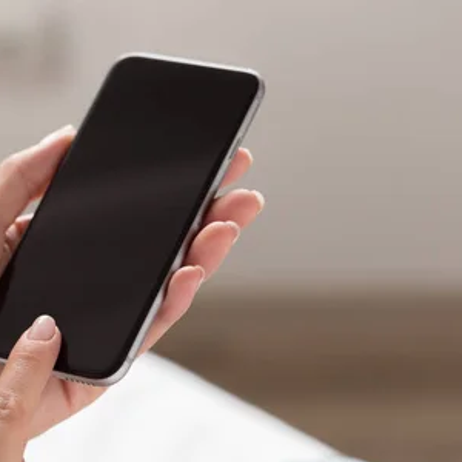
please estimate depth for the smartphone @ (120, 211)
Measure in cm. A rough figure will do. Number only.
59
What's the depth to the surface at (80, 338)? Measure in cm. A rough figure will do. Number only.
56
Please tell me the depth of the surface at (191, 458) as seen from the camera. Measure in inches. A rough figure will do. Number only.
26
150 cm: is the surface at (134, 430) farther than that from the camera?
No
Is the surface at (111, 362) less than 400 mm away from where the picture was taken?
No
